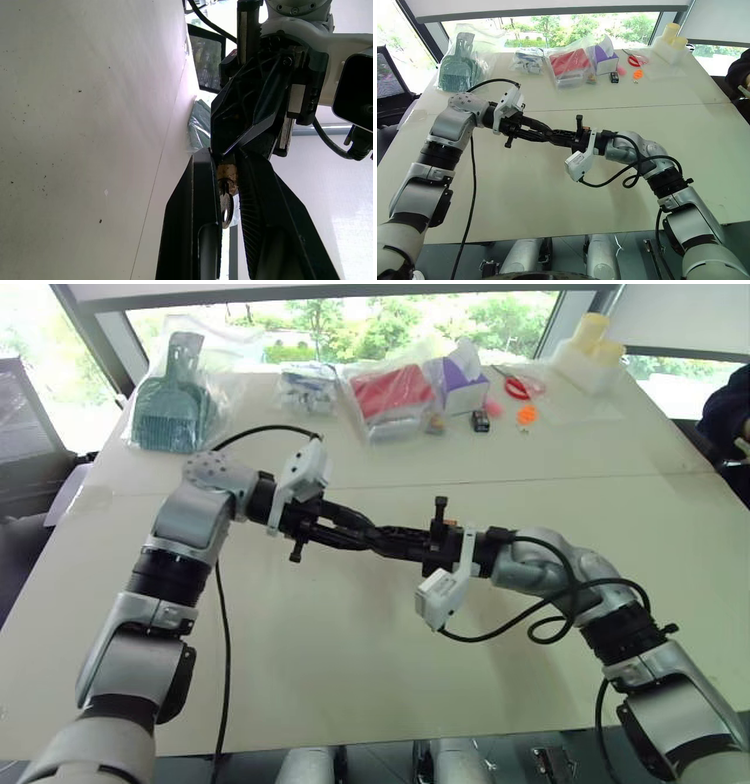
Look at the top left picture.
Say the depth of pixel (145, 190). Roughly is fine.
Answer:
34 cm from the camera.
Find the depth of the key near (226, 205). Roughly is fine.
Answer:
9 cm or so.
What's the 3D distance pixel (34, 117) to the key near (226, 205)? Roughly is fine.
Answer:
That's roughly 15 cm.
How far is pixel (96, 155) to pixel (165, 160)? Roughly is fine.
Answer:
About 22 cm apart.
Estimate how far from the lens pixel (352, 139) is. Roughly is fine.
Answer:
About 16 cm.
